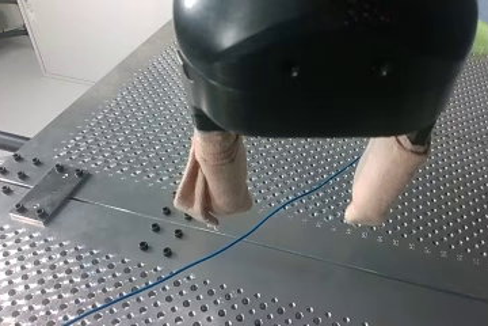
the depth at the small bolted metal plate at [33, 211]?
around 51.6 cm
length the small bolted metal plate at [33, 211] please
around 9.8 cm
